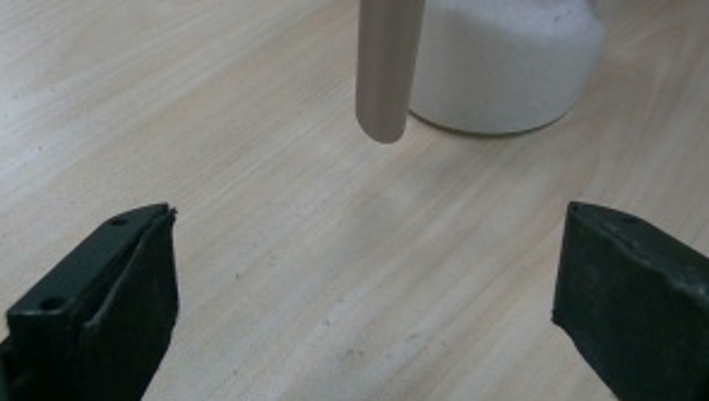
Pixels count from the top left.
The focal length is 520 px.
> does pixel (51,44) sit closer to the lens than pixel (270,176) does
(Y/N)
N
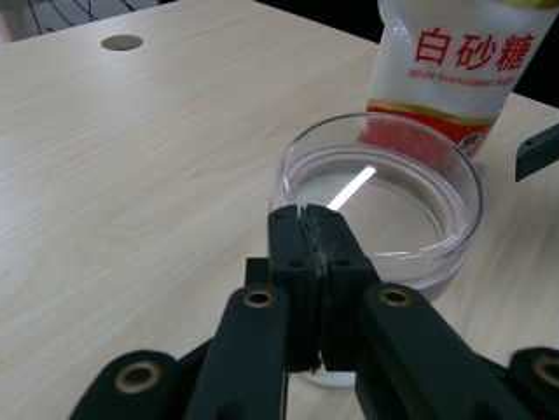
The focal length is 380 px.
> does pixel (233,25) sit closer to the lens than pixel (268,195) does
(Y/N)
N
